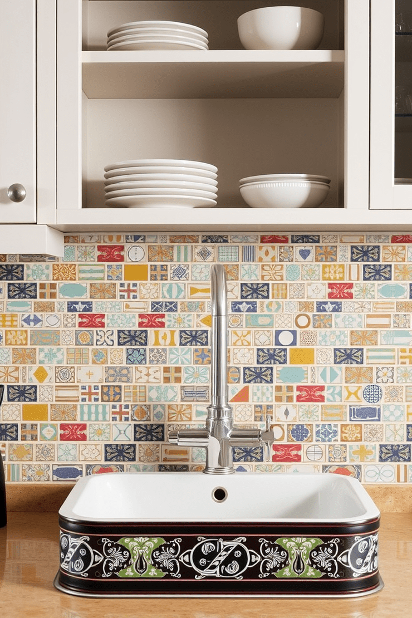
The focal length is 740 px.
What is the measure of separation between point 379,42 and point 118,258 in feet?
2.43

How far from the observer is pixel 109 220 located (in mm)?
1446

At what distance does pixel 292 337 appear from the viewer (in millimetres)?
1744

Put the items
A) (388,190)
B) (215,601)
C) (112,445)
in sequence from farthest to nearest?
(112,445) > (388,190) > (215,601)

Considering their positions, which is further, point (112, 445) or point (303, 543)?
point (112, 445)

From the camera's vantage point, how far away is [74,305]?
1763mm

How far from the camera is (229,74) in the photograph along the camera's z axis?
5.07ft

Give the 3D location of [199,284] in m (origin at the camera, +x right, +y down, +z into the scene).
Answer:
(-0.01, -0.06, 1.75)

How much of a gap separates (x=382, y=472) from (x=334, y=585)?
0.57 meters

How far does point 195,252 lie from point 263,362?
304 mm

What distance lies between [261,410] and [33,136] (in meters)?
0.79

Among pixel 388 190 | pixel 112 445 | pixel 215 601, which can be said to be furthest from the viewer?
pixel 112 445

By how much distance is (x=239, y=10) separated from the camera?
1.73 metres

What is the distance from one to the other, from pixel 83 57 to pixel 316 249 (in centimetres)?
67

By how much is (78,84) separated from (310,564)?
976mm

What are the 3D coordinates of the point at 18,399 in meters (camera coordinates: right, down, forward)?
(-0.45, 0.22, 1.77)

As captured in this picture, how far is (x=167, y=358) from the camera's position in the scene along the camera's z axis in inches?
69.1

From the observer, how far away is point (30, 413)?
1.76 m

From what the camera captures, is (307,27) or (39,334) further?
(39,334)

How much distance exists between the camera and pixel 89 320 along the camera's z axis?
1.76m

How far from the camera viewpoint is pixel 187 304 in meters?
1.76

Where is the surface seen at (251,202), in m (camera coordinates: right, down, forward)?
(0.09, -0.21, 1.49)

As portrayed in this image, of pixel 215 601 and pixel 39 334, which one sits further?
pixel 39 334
